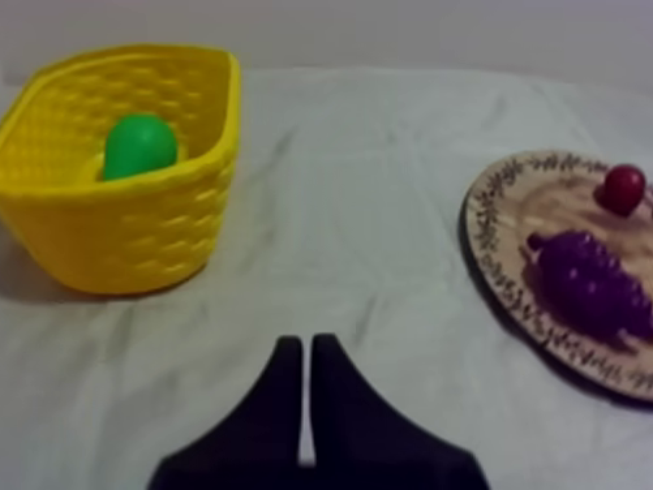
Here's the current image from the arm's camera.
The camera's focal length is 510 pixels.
From the viewpoint of this shot, is the yellow basket seen at (116, 235) under 0.2 metres away? Yes or no?

no

Estimate how far from the lens the pear seen at (138, 147) is. Answer in a sentence.

The pear seen at (138, 147) sits about 0.372 metres away.

Quick one: how much further out is the spot at (249, 93) than the grapes seen at (592, 283)? Tell me briefly.

By about 0.265 metres.

